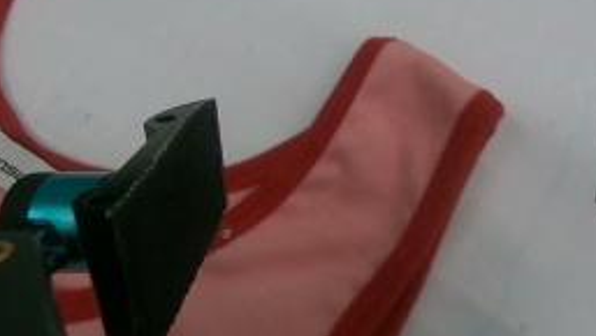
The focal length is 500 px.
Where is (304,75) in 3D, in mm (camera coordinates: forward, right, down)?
(177, 3, -33)

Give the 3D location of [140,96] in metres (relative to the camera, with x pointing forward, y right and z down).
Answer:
(0.187, -0.056, -0.026)

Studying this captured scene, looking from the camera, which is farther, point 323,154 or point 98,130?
point 98,130

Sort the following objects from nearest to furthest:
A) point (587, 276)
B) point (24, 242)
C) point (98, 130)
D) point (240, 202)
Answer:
point (24, 242), point (587, 276), point (240, 202), point (98, 130)

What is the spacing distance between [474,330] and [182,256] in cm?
8.7

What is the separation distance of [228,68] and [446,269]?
103 millimetres

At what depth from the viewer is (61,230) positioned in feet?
0.262

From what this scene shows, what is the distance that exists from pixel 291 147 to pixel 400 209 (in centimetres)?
4.2

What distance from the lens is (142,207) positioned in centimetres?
7.8

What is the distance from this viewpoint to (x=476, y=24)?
17.2cm

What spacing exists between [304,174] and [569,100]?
0.294 ft

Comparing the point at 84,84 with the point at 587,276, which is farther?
the point at 84,84

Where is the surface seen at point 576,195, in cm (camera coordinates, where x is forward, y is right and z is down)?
(14.3, 8.4, 0.9)

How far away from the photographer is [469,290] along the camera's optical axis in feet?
0.461

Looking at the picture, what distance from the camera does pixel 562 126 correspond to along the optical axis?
15.2 centimetres

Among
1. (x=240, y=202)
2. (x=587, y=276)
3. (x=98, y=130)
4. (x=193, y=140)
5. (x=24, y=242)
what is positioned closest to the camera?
(x=24, y=242)

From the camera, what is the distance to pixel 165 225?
86 millimetres

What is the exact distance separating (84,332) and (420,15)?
0.149 metres

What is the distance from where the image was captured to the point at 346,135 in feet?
0.506

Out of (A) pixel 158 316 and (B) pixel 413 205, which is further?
(B) pixel 413 205

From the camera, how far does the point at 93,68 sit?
19.6 centimetres

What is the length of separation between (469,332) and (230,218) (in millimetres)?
77

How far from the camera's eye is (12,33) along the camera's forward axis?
209mm
